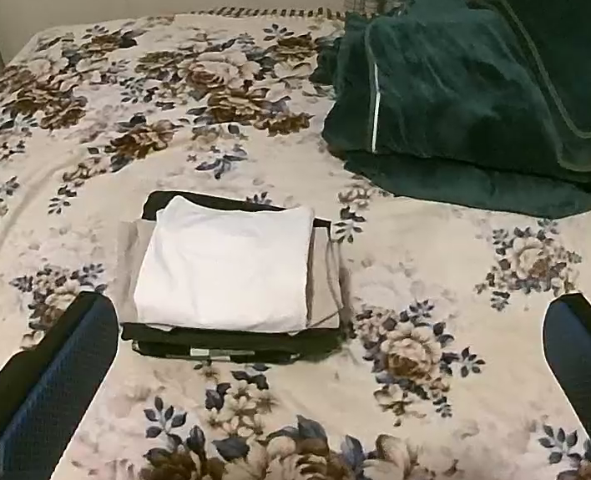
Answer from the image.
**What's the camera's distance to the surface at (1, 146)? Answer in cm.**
Close to 109.5cm.

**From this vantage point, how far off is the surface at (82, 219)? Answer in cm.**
Its depth is about 94.5cm.

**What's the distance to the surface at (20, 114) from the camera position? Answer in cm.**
Maybe 117.8cm.

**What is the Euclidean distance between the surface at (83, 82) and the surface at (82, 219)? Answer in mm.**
It's about 523mm.

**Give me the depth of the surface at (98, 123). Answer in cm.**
Looks like 114.0cm.

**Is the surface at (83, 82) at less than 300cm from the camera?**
Yep

